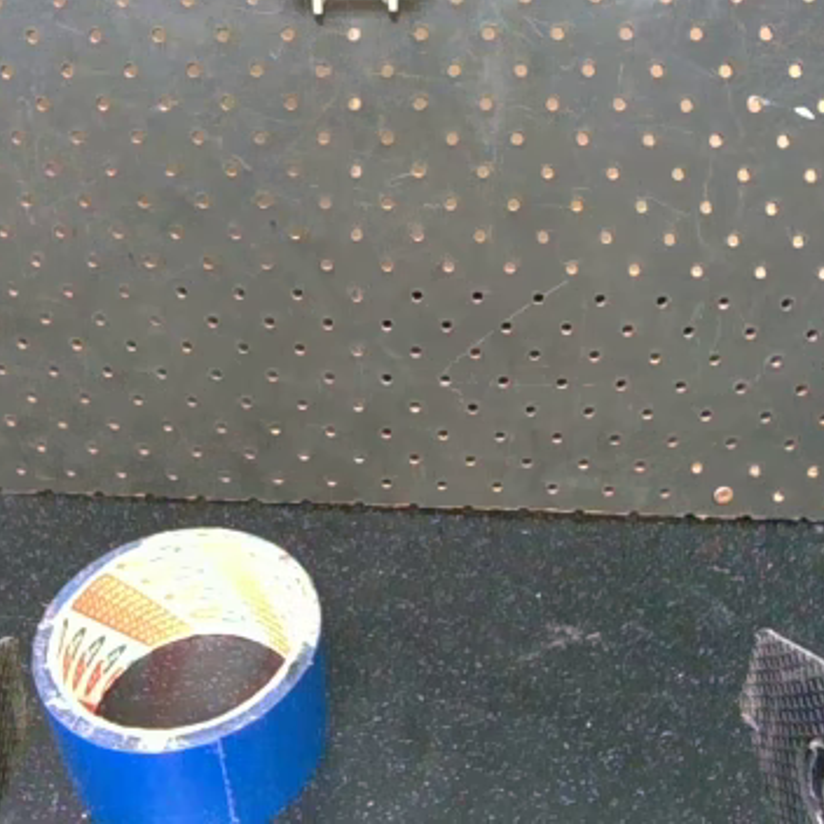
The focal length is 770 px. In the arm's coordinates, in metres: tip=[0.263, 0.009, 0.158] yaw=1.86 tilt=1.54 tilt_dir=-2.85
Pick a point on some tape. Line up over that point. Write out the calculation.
Tape: pixel (204, 743)
Where the gripper would land: below the picture
Offset right in the picture ≈ -0.051 m
Offset up in the picture ≈ 0.062 m
Picture right, in the arm's axes = (cos(yaw), sin(yaw)) = (cos(1.86), sin(1.86)) = (-0.285, 0.958)
Picture up, in the arm's axes = (-sin(yaw), cos(yaw)) = (-0.958, -0.285)
Move = offset right × picture right + offset up × picture up = -0.051 × (-0.285, 0.958) + 0.062 × (-0.958, -0.285) = (-0.045, -0.067) m
Goal = tip + move = (0.263, 0.009) + (-0.045, -0.067) = (0.218, -0.058) m
Distance to move = √((-0.045)² + (-0.067)²) = 0.081 m
Lined up before the move (within 0.02 m)? 0.081 ≥ 0.02, so no
